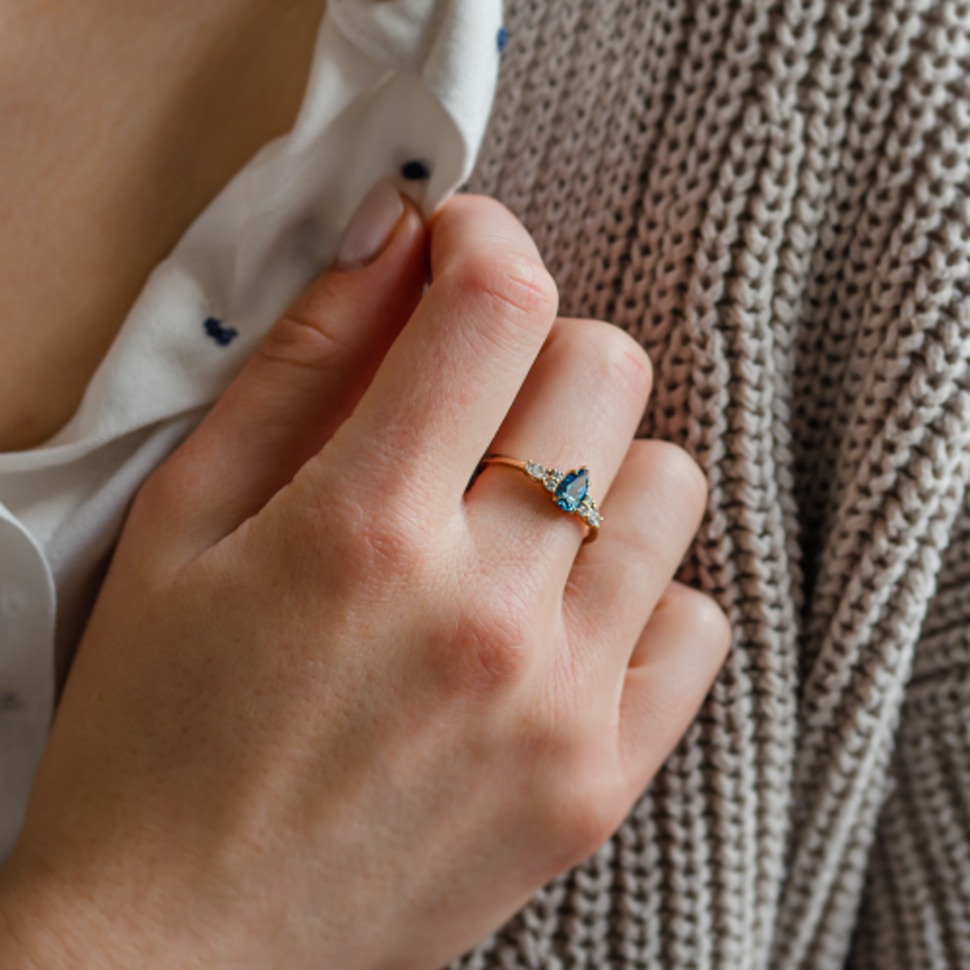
**Question:** Estimate the actual length of the gold ring at [557, 487]. (in mm) Roughly is fine.
**Answer:** 19 mm

